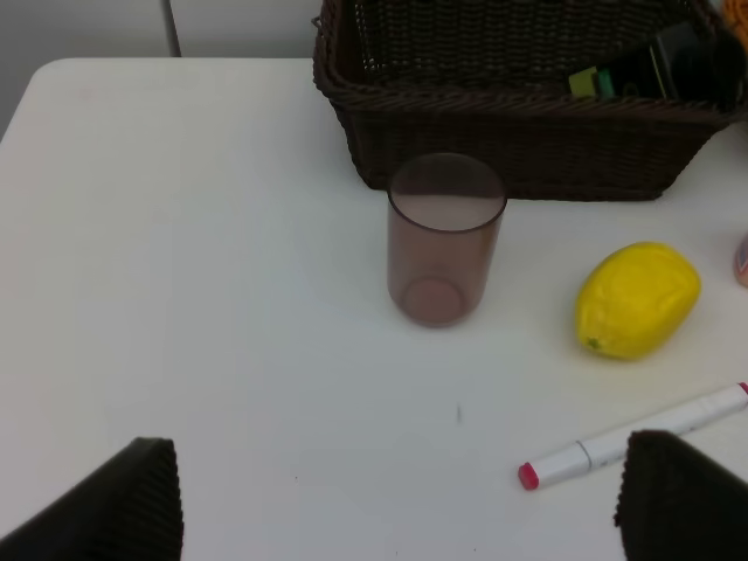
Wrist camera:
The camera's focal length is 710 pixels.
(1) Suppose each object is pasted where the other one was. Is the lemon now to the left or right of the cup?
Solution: left
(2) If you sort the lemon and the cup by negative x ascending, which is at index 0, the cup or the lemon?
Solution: the lemon
